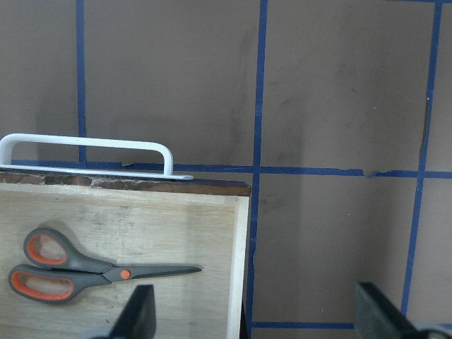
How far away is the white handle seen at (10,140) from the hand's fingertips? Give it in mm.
279 millimetres
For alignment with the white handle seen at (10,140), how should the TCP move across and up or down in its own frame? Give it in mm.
219 millimetres left, 72 millimetres up
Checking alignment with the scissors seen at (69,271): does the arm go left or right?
left
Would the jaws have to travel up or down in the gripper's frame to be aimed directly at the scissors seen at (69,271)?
down
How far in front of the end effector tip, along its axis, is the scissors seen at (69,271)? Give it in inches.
7.2 inches
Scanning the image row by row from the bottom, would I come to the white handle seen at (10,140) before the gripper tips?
no
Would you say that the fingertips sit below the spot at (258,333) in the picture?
no
